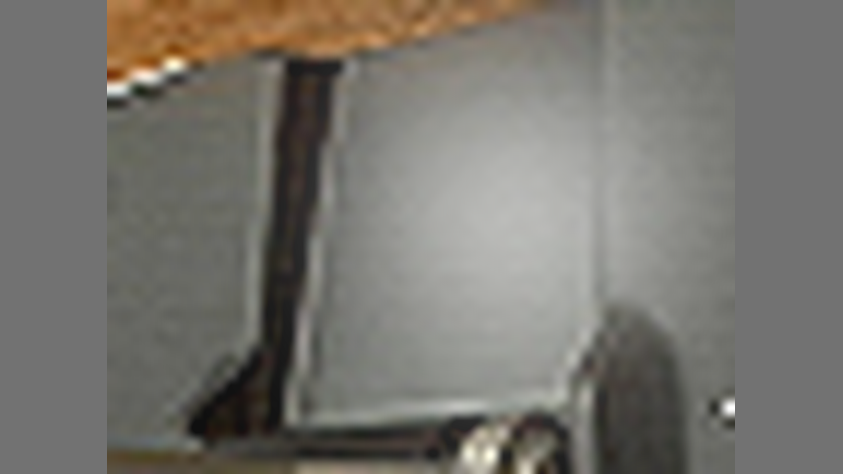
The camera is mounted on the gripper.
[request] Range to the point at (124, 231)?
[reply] 64.5 cm
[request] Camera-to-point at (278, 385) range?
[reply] 59.2 cm
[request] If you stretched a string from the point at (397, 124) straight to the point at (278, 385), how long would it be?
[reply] 16.0 cm
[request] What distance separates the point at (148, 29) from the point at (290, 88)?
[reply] 49.4 cm
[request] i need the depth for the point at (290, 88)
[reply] 62.9 cm
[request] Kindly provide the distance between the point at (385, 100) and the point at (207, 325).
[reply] 16.1 cm
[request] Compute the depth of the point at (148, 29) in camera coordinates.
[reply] 107.7 cm
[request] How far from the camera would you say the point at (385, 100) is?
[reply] 63.1 cm
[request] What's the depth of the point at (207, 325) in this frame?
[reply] 59.6 cm
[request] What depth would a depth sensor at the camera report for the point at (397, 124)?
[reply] 62.1 cm
